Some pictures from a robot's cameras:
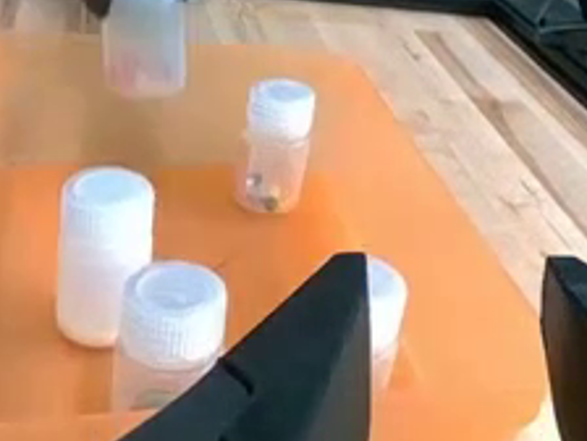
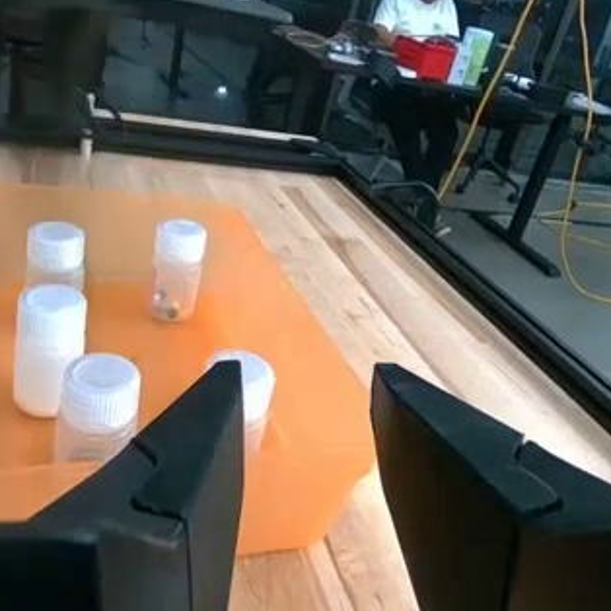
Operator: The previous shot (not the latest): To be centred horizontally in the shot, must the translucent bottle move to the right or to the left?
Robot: Right
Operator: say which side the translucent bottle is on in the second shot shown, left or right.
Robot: Left
